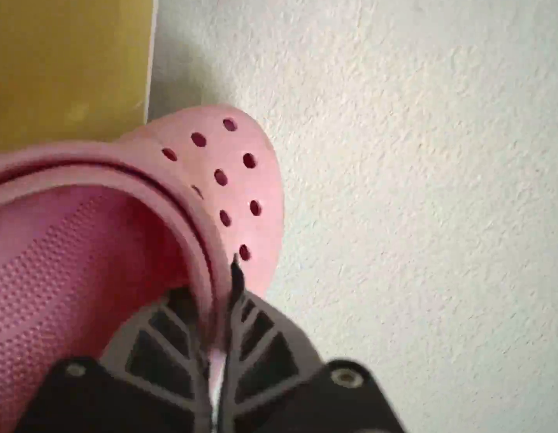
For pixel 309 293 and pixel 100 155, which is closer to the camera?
pixel 100 155

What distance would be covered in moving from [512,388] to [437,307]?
87 mm

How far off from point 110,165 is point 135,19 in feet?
0.396

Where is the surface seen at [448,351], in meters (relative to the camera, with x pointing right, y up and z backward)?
(0.122, -0.096, -0.279)

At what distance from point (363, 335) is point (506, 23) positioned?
0.231m

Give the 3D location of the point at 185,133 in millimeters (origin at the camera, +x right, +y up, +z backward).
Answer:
(-41, 38, -167)

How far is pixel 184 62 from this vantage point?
0.856ft

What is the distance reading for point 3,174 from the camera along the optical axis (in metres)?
0.084

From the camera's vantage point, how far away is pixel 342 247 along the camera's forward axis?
279 millimetres

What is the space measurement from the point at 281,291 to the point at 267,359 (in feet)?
0.773

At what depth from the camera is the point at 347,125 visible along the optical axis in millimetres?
236

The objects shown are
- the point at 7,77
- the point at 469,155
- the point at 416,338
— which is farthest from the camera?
the point at 416,338

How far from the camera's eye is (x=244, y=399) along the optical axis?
7.8 centimetres

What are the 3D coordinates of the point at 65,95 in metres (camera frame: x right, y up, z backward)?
(-0.099, 0.057, -0.160)

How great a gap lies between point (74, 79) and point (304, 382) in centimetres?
16.3

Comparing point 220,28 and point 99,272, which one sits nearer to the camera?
point 99,272

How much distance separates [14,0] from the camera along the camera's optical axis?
0.113 m

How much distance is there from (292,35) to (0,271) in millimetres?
198

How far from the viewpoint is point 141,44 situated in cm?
18.9

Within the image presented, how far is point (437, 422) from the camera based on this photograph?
315 mm

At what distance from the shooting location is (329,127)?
0.240 metres

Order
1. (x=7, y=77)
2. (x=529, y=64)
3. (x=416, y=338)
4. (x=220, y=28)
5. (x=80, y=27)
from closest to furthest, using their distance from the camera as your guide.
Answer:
(x=7, y=77) < (x=80, y=27) < (x=529, y=64) < (x=220, y=28) < (x=416, y=338)
